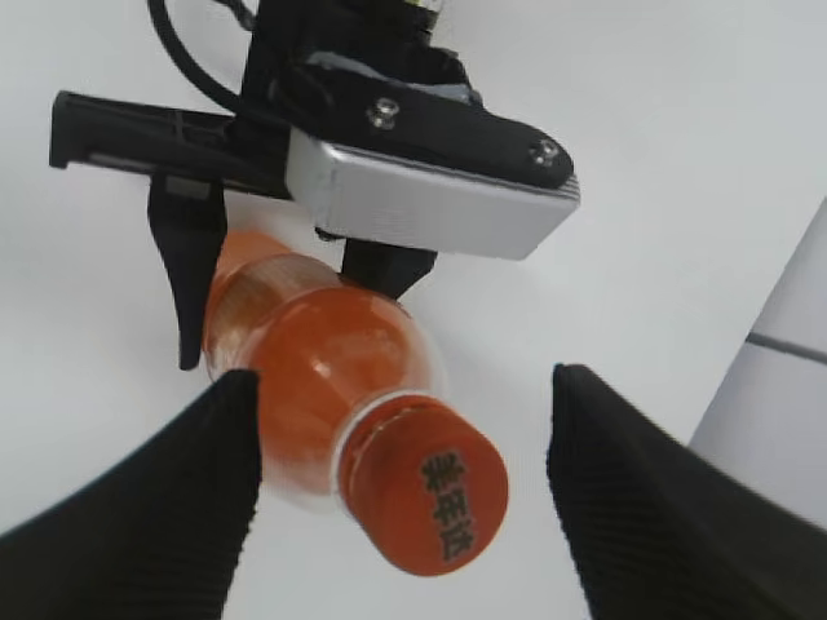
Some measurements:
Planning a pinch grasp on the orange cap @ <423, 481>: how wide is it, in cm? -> Around 3.2 cm.
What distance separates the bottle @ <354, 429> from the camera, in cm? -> Around 12.4 cm.
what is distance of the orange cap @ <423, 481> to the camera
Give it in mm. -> Around 112 mm.
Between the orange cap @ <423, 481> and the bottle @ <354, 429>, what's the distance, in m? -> Around 0.019 m.
